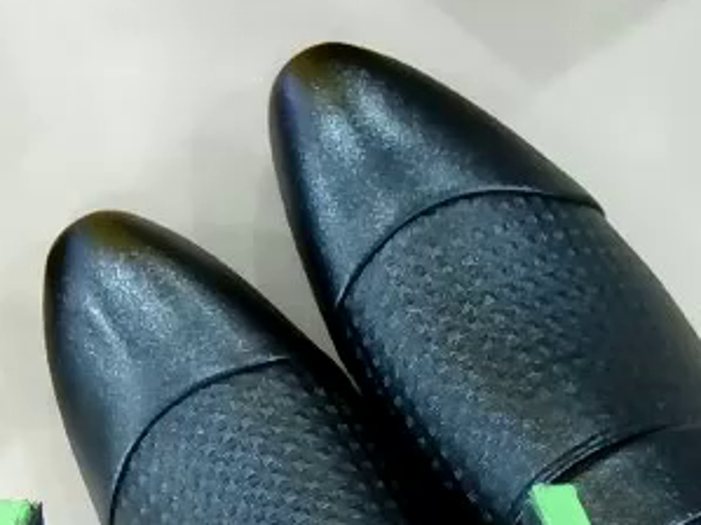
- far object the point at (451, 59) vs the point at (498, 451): the point at (451, 59)
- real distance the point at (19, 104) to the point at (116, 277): 0.091 metres
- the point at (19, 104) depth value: 0.269 metres
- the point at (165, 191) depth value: 0.263 metres
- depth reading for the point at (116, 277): 0.220 metres
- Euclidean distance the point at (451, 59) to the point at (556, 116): 0.038 metres
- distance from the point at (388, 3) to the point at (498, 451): 0.155 metres
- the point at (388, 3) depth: 0.269 metres
